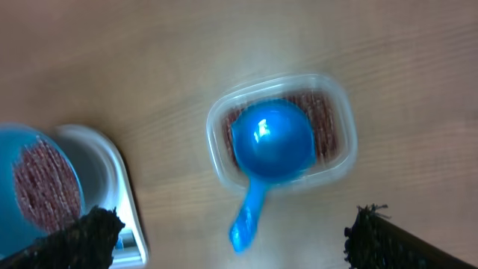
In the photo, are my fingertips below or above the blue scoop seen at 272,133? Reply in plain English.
In the photo, the fingertips are below the blue scoop seen at 272,133.
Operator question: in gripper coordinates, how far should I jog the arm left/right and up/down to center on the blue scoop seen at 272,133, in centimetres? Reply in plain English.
The alignment correction needed for the blue scoop seen at 272,133 in the end effector's frame is 4.1 centimetres to the right and 4.6 centimetres down.
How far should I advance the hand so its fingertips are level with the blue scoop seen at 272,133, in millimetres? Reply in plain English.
The forward distance from the fingertips along the tool axis to the blue scoop seen at 272,133 is 186 millimetres.
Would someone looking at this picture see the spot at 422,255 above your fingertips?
No.
